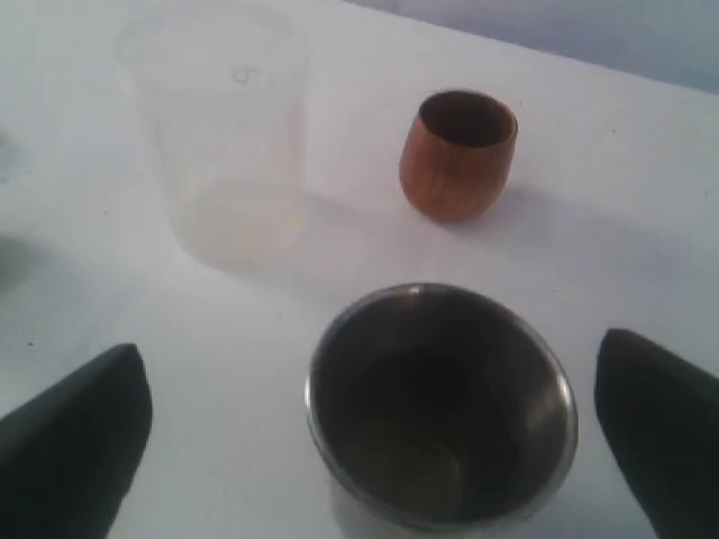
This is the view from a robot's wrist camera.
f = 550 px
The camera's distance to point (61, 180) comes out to 410 millimeters.
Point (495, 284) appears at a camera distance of 392 millimeters.
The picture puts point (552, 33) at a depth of 638 millimeters.
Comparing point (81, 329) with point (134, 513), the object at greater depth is point (81, 329).
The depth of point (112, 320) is 338 millimeters.
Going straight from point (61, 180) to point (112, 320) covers 137 millimeters.
